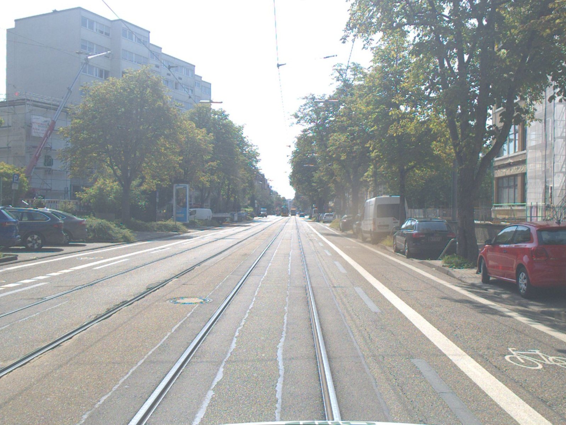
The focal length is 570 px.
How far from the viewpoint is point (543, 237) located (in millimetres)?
10904

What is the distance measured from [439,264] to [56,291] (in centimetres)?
1119

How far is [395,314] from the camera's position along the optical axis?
8.64 meters

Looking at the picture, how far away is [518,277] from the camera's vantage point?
11.6 m

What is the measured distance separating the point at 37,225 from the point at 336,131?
94.8 ft

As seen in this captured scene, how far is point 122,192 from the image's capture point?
50.0 metres

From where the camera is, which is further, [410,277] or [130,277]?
[410,277]

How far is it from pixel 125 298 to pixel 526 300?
24.3ft

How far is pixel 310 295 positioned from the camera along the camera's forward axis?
1058cm

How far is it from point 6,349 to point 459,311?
6448 mm

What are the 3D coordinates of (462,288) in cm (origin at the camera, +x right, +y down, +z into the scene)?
(385, 156, 1215)

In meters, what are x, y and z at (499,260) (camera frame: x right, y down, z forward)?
(4.85, 1.02, 12.64)

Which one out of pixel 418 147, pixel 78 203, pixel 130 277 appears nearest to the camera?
pixel 130 277

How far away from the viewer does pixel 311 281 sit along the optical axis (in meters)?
12.7

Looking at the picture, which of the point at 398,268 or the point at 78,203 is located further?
the point at 78,203

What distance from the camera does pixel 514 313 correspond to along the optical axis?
30.1ft

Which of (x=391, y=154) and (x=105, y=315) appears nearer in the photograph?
(x=105, y=315)

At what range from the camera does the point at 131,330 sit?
24.1 ft

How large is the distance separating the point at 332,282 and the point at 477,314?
13.4ft

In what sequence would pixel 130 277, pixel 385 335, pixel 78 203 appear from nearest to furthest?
pixel 385 335, pixel 130 277, pixel 78 203

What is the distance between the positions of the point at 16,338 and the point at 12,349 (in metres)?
0.50

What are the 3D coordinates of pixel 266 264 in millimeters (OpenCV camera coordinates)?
(-483, 1439, 16549)

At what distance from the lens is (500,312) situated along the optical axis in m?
9.36
